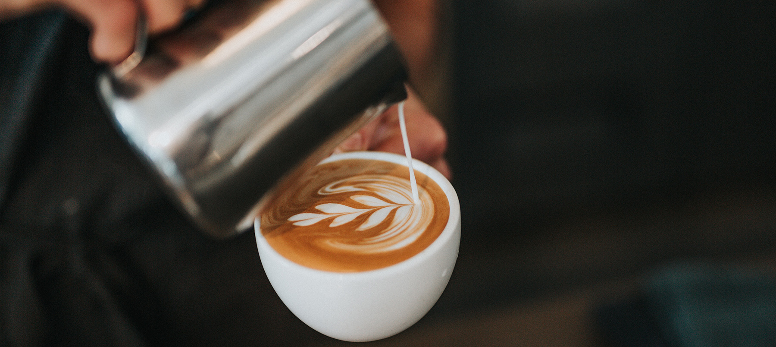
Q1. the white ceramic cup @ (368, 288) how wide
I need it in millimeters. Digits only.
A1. 86

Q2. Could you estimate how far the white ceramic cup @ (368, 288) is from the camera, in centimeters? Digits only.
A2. 24.1

